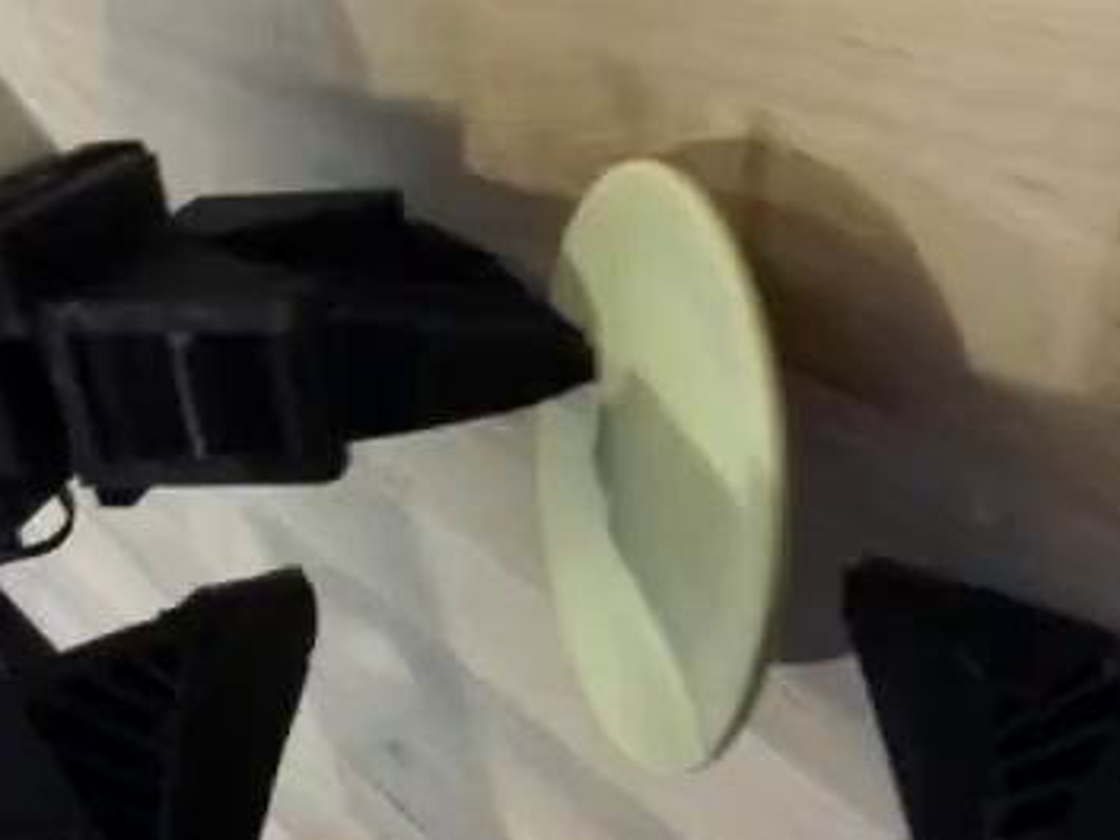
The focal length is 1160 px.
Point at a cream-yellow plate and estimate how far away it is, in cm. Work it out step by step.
Position in the image: (660, 443)
Opposite edges: (661, 163), (661, 768)
Size in the image = 768 - 163 = 605 px
True size: about 11.1 cm
Depth = focal length * true size / size in the image = 1160 * 11.1 / 605 = 21.3 cm
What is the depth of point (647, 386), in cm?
22.0
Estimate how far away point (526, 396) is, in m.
0.24
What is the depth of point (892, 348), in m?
0.21
